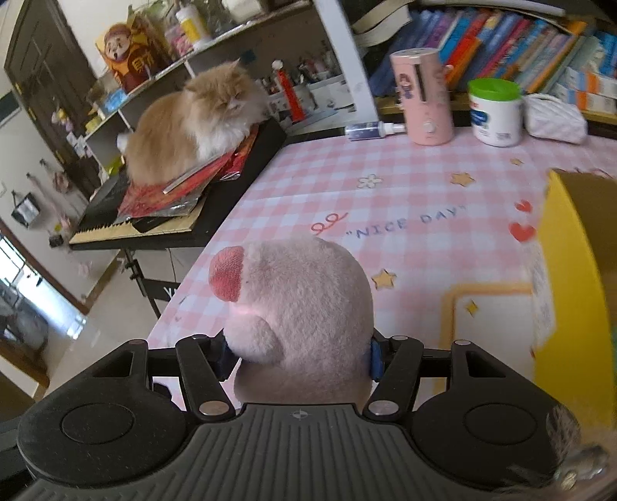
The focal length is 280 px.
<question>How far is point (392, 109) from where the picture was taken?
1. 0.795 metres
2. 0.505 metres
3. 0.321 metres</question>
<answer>2</answer>
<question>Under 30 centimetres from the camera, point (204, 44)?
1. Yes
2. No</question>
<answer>2</answer>
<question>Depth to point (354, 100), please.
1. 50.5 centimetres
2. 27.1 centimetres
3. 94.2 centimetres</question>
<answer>1</answer>
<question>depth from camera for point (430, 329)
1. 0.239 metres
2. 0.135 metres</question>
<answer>1</answer>
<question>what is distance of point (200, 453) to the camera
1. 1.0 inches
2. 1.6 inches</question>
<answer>2</answer>
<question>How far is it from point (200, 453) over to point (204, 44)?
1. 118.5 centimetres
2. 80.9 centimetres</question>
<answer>2</answer>
